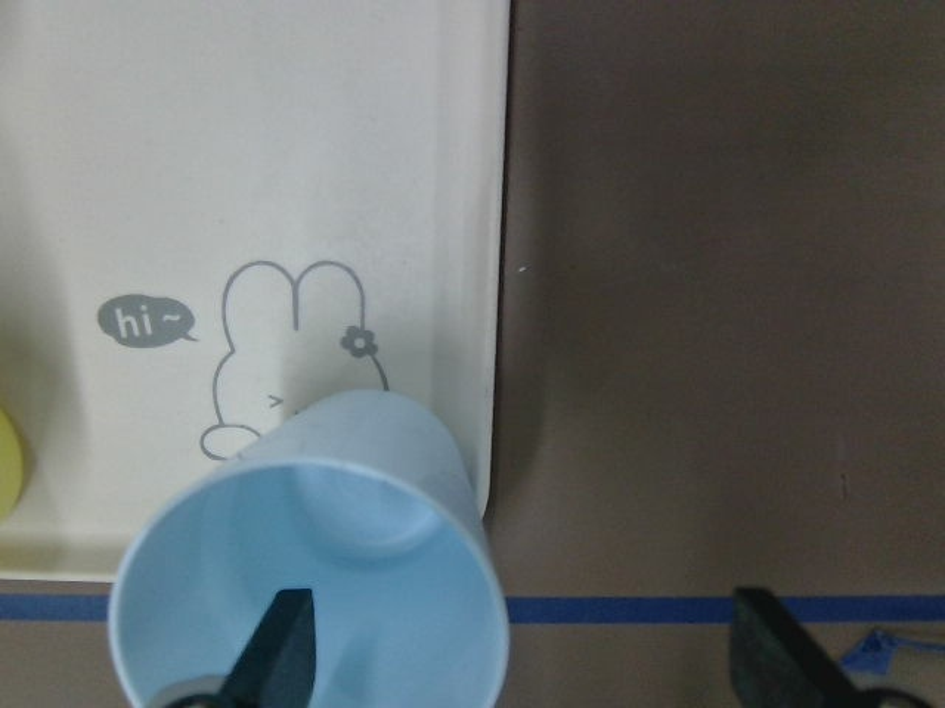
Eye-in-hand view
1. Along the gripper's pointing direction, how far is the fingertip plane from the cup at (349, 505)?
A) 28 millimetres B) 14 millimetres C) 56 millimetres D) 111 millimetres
C) 56 millimetres
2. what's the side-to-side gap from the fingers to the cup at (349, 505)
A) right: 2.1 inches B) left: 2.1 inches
B) left: 2.1 inches
